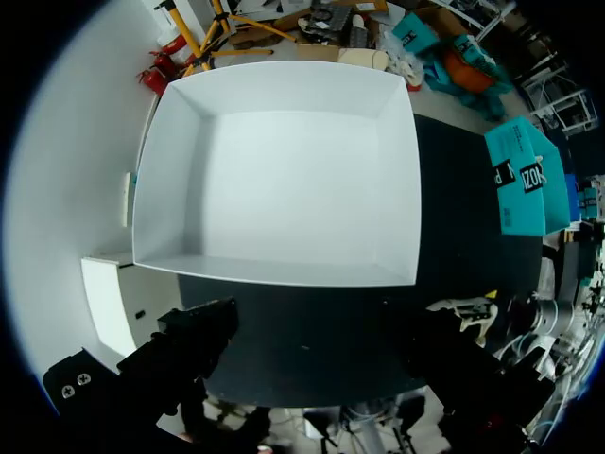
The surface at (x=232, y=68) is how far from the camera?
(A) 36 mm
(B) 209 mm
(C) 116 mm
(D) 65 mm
(B) 209 mm
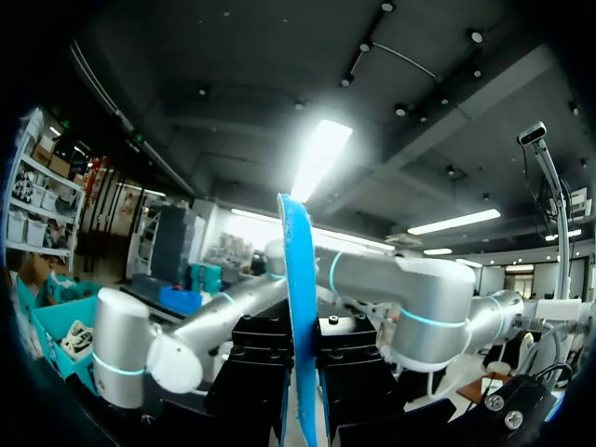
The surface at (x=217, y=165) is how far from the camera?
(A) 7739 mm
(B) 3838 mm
(B) 3838 mm
